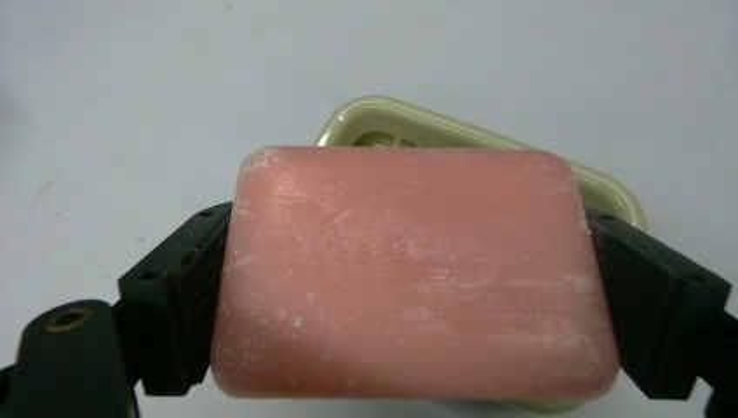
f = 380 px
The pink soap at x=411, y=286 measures 47 mm across.
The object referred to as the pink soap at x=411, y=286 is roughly 71 mm long.
